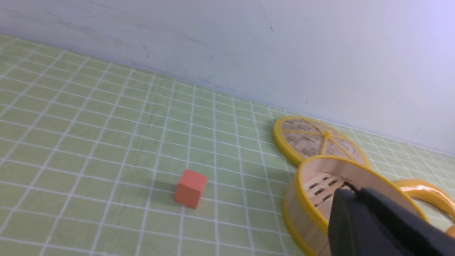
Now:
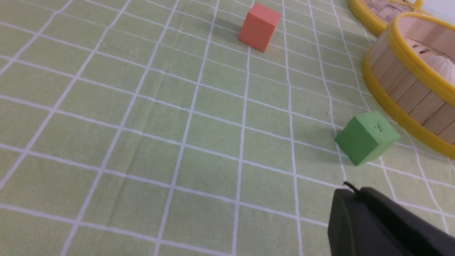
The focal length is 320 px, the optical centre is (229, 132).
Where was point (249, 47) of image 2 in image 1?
[182, 206]
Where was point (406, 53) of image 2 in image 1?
[307, 205]
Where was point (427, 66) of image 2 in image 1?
[323, 218]
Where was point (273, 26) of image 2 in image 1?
[199, 191]
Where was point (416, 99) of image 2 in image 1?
[321, 243]
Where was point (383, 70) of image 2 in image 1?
[295, 215]
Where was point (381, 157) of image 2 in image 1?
out of view
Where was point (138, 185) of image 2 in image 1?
out of view
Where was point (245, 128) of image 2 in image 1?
out of view
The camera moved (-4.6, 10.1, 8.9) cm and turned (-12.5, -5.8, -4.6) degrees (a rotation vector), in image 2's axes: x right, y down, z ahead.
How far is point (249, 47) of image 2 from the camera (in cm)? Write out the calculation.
In image 1: (182, 206)
Lens distortion: small
With the camera's turn undone = (182, 206) rotated by (12.5, 5.8, 4.6) degrees = (213, 132)
Disparity in y = 132 - 47 = 85 px
Pixels from centre = 132 - 132 = 0 px
Depth = (focal length × move down - pixels from centre × move ahead) / disparity = (320 × 10.1 - 0 × 8.9) / 85 = (3232 - 0) / 85 = 3232 / 85 = 38.0 cm
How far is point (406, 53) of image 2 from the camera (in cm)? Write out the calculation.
In image 1: (307, 205)
Lens distortion: small
With the camera's turn undone = (307, 205) rotated by (12.5, 5.8, 4.6) degrees = (336, 142)
Disparity in y = 142 - 53 = 89 px
Pixels from centre = 142 - 132 = 10 px
Depth = (focal length × move down - pixels from centre × move ahead) / disparity = (320 × 10.1 - 10 × 8.9) / 89 = (3232 - 89) / 89 = 3143 / 89 = 35.3 cm
